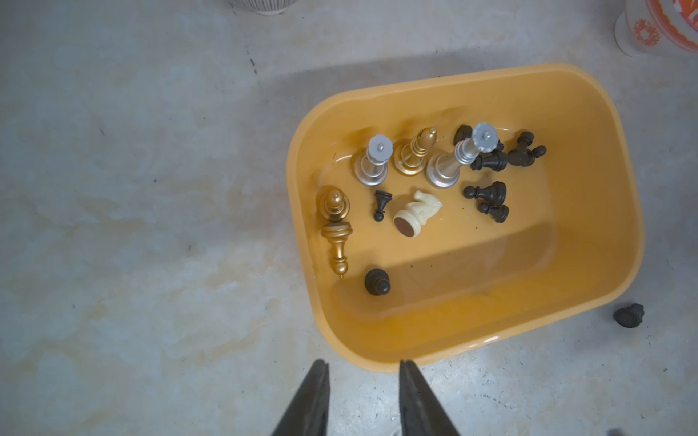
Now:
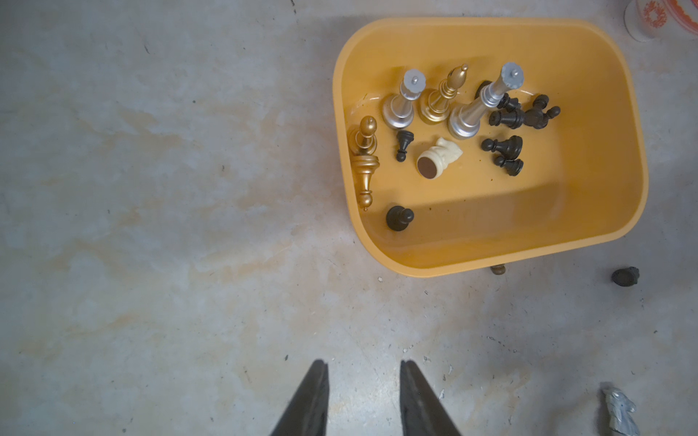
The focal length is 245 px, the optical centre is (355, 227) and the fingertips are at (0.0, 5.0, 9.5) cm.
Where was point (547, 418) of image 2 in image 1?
out of view
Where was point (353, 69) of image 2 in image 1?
[314, 139]
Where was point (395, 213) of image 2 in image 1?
[372, 281]
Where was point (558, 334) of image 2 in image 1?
[558, 384]
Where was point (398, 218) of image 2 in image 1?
[375, 287]
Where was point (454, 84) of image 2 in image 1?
[424, 144]
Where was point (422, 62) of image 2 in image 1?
[391, 120]
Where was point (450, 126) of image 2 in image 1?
[428, 176]
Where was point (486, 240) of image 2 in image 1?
[474, 296]
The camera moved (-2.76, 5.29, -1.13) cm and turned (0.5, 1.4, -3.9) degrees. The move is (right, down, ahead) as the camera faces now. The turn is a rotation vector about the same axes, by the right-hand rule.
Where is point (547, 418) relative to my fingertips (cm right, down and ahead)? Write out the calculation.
In image 1: out of view, so can't triangulate
Depth by eye ~ 23.5 cm
Right of the camera ~ 18.6 cm
Down from the camera ~ 17.3 cm
Offset = (right, down, depth) - fingertips = (18.6, 17.3, 23.5) - (0.0, 5.0, 9.5) = (18.6, 12.3, 14.0) cm
Between the fingers? no
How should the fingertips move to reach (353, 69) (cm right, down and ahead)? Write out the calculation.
In image 1: (314, 139)
Lens distortion: small
Corrected for the turn = (314, 139) rotated by (-0.5, -1.4, 3.9) degrees = (314, 138)
Shift in y = 138 - 69 = 69 px
Pixels from centre = 138 - 227 = -89 px
Depth = (focal length * move down - pixels from centre * move ahead) / shift = (245 * 5.29 - (-89) * (-1.13)) / 69 = (1296.05 - 100.57) / 69 = 1195.48 / 69 = 17.3 cm
Right of the camera ~ -0.1 cm
Down from the camera ~ -10.5 cm
Offset = (right, down, depth) - fingertips = (-0.1, -10.5, 17.3) - (0.0, 5.0, 9.5) = (-0.1, -15.5, 7.8) cm
Between the fingers? no
